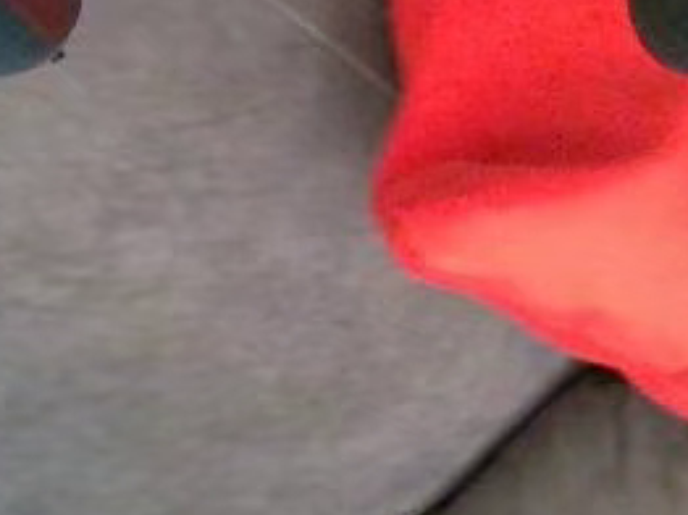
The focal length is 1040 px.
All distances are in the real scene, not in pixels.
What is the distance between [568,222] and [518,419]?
0.712 ft

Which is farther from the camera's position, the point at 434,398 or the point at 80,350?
the point at 434,398

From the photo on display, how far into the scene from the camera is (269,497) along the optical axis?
440mm

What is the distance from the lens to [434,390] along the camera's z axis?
16.98 inches

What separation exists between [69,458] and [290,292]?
0.10 metres

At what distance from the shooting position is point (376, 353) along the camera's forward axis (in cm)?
40.9

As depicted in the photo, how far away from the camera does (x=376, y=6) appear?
400mm

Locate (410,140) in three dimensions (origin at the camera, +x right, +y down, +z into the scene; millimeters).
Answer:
(20, -35, 311)

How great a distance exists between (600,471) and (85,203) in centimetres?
22.9

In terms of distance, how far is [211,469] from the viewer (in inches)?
16.47

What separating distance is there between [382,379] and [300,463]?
0.161ft

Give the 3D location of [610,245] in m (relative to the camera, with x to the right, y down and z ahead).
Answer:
(0.067, -0.003, 0.262)

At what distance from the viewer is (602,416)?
0.43 metres

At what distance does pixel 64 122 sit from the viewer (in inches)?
12.68

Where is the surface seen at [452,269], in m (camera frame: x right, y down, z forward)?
(0.027, 0.003, 0.260)

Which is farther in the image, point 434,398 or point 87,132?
point 434,398

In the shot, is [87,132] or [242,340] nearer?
[87,132]

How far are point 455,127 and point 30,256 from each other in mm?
145

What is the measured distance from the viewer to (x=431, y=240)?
25.6 centimetres

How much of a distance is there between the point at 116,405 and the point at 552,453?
179mm

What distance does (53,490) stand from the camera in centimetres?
40.5
